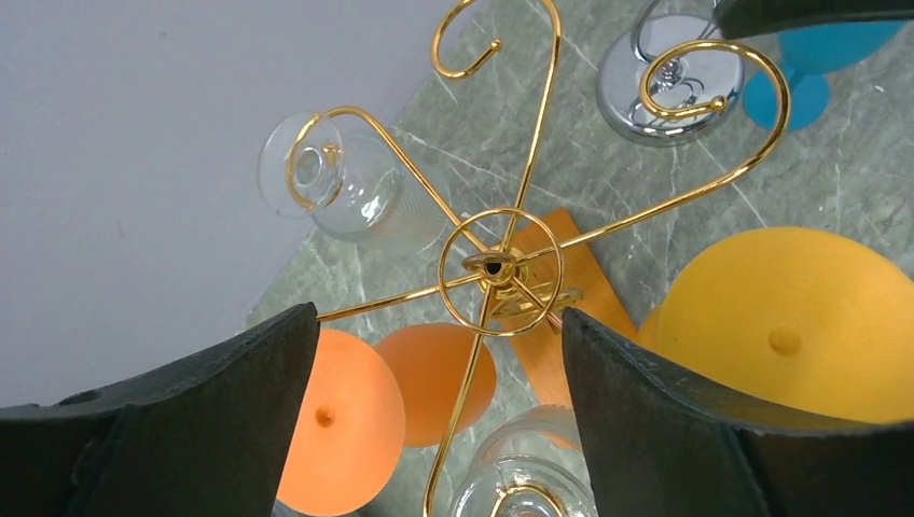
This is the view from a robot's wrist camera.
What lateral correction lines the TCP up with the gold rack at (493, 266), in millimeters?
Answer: 22 mm to the right to line up with the gold rack at (493, 266).
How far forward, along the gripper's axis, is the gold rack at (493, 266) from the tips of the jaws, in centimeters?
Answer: That'd be 4 cm.
